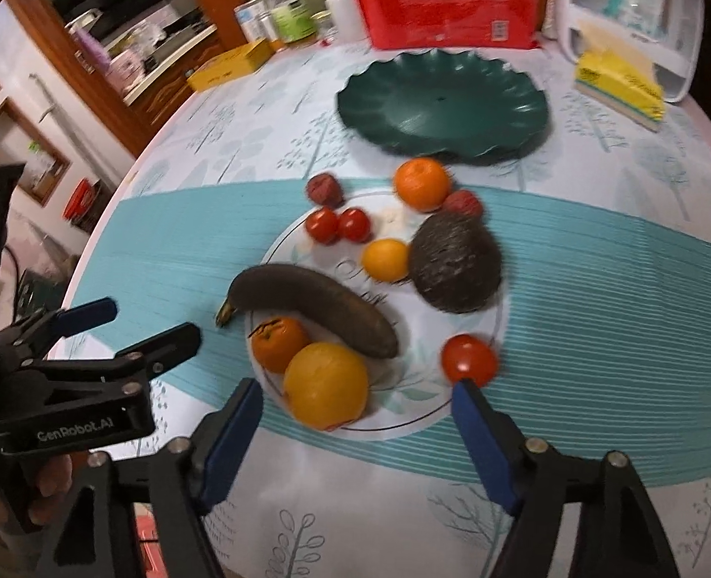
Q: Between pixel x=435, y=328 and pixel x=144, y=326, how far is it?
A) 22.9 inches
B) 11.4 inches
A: B) 11.4 inches
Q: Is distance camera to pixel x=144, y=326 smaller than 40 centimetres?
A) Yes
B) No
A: A) Yes
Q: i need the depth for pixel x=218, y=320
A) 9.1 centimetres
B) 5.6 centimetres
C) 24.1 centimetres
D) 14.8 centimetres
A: C) 24.1 centimetres
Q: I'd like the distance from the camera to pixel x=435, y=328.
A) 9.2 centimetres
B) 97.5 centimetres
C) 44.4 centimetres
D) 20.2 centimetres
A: D) 20.2 centimetres
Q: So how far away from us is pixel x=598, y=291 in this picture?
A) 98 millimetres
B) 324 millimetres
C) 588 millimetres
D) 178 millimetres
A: D) 178 millimetres
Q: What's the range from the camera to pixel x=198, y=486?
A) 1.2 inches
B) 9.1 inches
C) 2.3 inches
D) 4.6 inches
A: C) 2.3 inches
